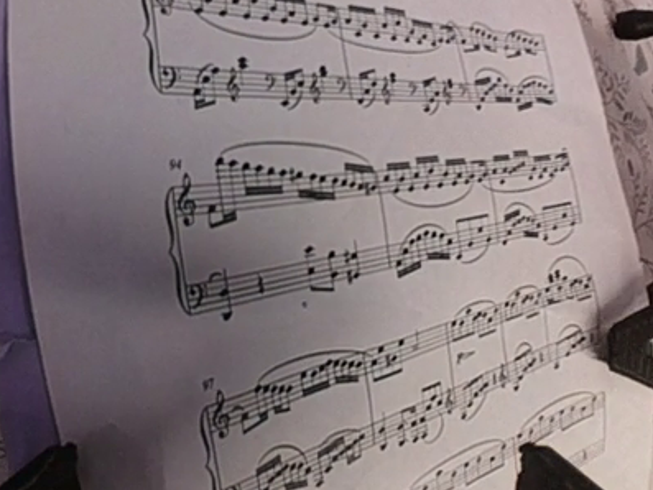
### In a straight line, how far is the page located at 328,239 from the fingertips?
My estimate: 6.2 cm.

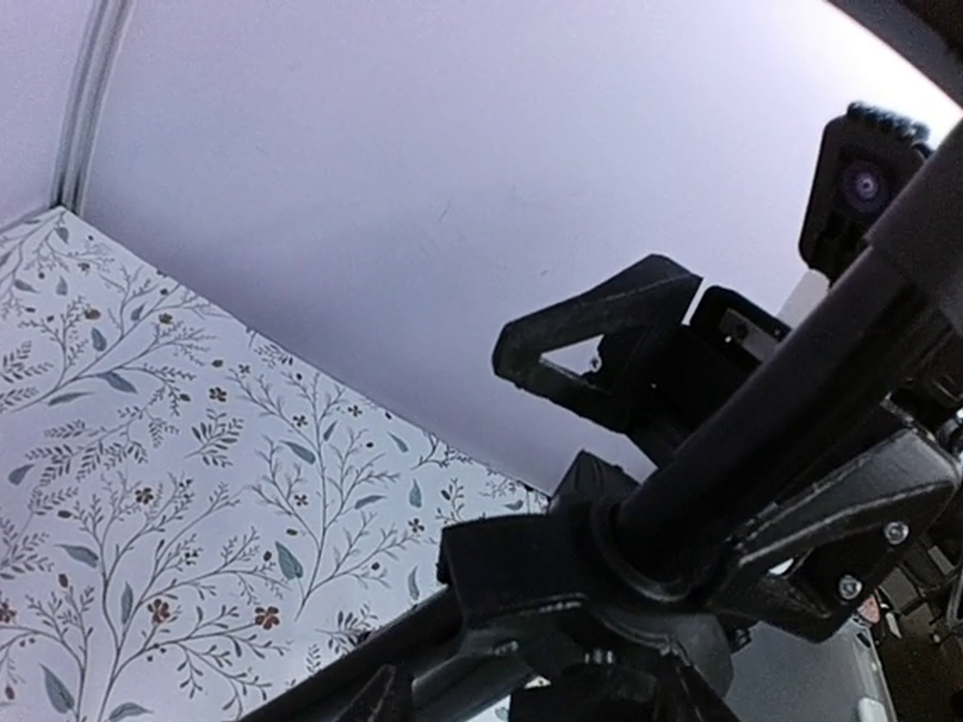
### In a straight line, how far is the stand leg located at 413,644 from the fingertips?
My estimate: 2.8 cm.

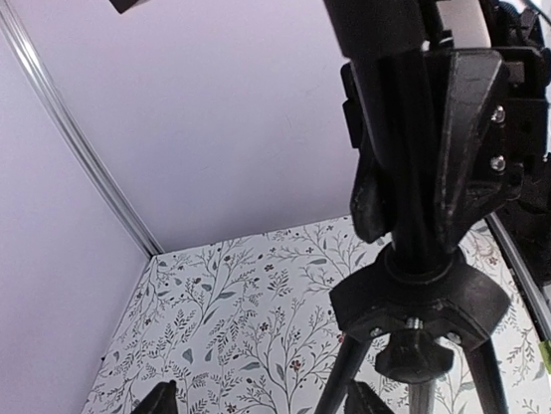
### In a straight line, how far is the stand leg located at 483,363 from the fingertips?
My estimate: 9.0 cm.

